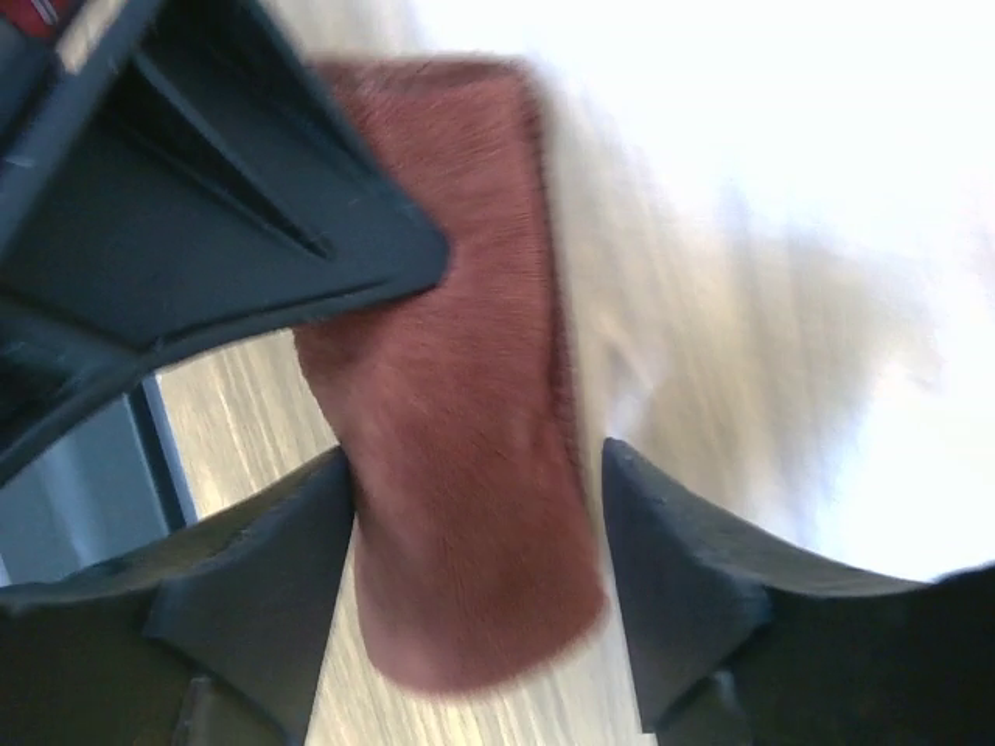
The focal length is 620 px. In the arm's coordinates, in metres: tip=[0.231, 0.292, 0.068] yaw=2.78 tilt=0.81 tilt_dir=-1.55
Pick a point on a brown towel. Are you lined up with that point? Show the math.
Brown towel: pixel (440, 387)
Going straight down, the gripper lands at: (479, 456)
Offset right in the picture ≈ -0.004 m
Offset up in the picture ≈ 0.019 m
Picture right, in the arm's axes = (cos(yaw), sin(yaw)) = (cos(2.78), sin(2.78)) = (-0.935, 0.354)
Picture up, in the arm's axes = (-sin(yaw), cos(yaw)) = (-0.354, -0.935)
Move = offset right × picture right + offset up × picture up = -0.004 × (-0.935, 0.354) + 0.019 × (-0.354, -0.935) = (-0.003, -0.019) m
Goal = tip + move = (0.231, 0.292) + (-0.003, -0.019) = (0.228, 0.273) m
Length of the move = √((-0.003)² + (-0.019)²) = 0.019 m
Lined up (within 0.02 m)? 0.019 < 0.02, so yes
